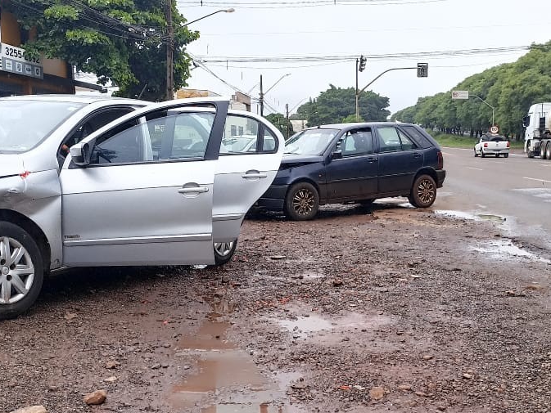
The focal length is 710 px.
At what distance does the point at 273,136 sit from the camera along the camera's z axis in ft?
23.4

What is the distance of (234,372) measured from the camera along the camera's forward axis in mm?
4140

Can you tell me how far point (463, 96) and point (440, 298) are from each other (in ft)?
238

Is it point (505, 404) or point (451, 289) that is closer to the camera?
point (505, 404)

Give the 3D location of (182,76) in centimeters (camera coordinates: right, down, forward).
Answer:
(-454, -635, 3505)

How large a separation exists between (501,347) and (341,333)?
106cm

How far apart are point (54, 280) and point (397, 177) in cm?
710

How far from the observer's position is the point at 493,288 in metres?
6.18

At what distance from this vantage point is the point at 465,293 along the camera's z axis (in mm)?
6008

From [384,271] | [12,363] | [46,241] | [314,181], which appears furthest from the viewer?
[314,181]

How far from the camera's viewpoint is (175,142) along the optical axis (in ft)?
19.9

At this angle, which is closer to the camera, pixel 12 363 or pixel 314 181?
pixel 12 363

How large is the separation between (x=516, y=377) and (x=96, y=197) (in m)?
3.28

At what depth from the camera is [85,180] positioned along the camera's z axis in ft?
18.0

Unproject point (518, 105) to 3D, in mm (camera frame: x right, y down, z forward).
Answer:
(25644, -10707, 74184)

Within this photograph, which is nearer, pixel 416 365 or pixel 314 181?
pixel 416 365

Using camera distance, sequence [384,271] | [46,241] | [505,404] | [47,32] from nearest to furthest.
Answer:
[505,404]
[46,241]
[384,271]
[47,32]

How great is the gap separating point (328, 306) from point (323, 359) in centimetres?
133

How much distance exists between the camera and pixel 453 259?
7.60 metres

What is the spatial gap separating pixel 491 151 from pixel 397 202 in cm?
3197

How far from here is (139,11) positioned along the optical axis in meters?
30.6

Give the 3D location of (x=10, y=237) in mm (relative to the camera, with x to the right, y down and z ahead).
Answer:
(-1834, 215, 5028)

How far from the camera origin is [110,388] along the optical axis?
12.6ft
